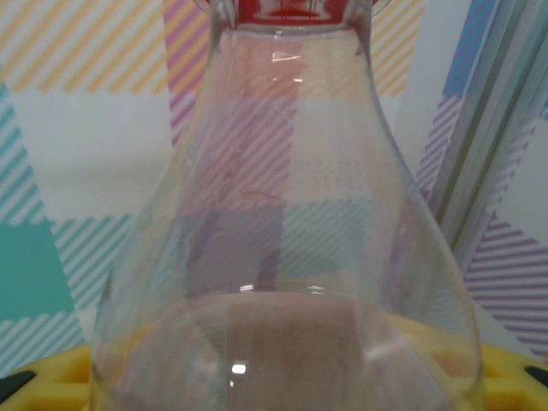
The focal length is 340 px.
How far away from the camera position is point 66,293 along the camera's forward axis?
0.26 metres

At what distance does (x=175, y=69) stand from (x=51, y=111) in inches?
3.05

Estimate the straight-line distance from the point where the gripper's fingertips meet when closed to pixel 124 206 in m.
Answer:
0.19

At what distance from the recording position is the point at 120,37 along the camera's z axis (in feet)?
0.62

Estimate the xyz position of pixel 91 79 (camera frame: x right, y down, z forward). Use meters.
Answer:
(-0.105, -0.075, 0.196)

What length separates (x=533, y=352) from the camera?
10.95 inches

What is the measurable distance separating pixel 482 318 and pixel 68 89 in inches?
15.24

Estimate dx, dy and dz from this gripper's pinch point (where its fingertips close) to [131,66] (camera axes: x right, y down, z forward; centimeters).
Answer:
(-8.4, -11.8, 10.6)

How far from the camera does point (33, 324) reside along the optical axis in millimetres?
268

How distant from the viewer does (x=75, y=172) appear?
21.9 centimetres

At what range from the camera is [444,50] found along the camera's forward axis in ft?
0.83

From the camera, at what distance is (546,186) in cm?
25.9

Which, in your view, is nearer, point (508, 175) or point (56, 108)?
point (56, 108)

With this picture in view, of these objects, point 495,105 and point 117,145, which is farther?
point 495,105

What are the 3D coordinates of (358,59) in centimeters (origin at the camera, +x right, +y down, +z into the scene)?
(6.4, -10.7, 24.2)

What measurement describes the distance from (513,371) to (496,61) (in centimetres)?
27.2

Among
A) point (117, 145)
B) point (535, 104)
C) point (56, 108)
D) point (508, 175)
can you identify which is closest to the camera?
point (56, 108)

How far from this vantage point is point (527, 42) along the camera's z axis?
0.24 metres

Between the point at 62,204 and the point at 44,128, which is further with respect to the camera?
the point at 62,204

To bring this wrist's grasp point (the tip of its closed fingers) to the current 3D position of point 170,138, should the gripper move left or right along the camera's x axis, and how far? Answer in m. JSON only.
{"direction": "left", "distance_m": 0.068}

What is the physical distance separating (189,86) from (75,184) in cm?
10.1

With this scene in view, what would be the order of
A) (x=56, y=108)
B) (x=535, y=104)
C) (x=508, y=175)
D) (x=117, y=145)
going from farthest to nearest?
(x=508, y=175) → (x=535, y=104) → (x=117, y=145) → (x=56, y=108)

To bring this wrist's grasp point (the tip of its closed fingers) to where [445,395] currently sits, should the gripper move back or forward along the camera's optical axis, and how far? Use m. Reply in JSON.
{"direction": "back", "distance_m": 0.036}

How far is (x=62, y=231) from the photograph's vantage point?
9.34 inches

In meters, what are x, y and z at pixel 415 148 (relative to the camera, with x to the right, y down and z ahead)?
(0.127, -0.051, 0.292)

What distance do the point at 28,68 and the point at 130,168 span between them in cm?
7.7

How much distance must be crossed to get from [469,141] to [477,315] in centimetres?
17.0
